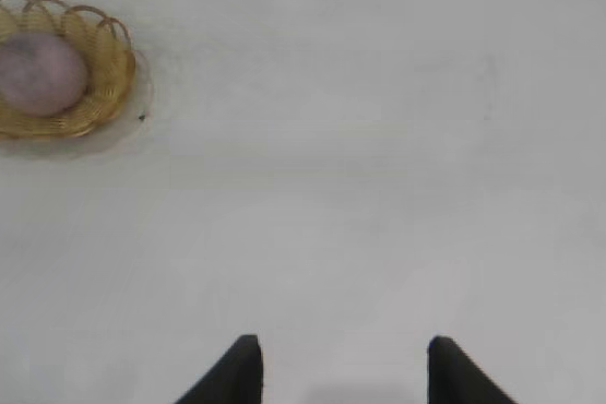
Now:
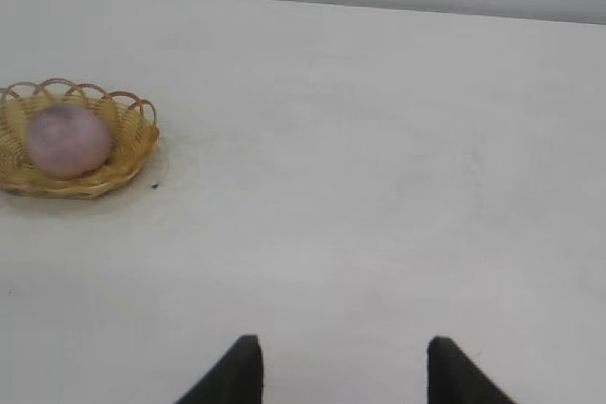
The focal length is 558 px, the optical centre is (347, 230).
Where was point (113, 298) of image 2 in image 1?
[117, 254]
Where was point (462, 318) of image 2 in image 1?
[454, 271]
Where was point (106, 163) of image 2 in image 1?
[86, 93]
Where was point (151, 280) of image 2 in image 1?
[151, 233]
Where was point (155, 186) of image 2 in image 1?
[142, 117]
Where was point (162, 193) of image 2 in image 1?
[149, 128]
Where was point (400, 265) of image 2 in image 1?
[395, 212]
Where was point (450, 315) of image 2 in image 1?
[442, 268]
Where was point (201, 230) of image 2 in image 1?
[194, 174]
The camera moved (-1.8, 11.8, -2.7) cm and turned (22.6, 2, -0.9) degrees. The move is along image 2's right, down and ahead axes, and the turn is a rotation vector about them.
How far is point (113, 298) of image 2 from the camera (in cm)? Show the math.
Match in image 1: (117, 254)
Lens distortion: small
With the camera's turn undone = (117, 254) rotated by (-22.6, -2, 0.9) degrees = (66, 489)
Parallax in y = 489 - 298 = 191 px
Pixels from centre = 489 - 230 = 259 px
Depth = (focal length · move down - pixels from centre · move ahead) / parallax = (558 · 11.8 - 259 · (-2.7)) / 191 = (6584.4 - (-699.3)) / 191 = 7283.7 / 191 = 38.1 cm
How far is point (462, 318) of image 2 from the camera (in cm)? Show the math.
Match in image 1: (454, 271)
Lens distortion: small
With the camera's turn undone = (454, 271) rotated by (-22.6, -2, 0.9) degrees = (442, 513)
Parallax in y = 513 - 318 = 195 px
Pixels from centre = 513 - 230 = 283 px
Depth = (focal length · move down - pixels from centre · move ahead) / parallax = (558 · 11.8 - 283 · (-2.7)) / 195 = (6584.4 - (-764.1)) / 195 = 7348.5 / 195 = 37.7 cm
